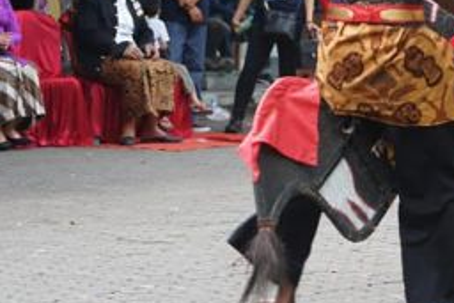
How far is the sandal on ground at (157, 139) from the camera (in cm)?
1585.2
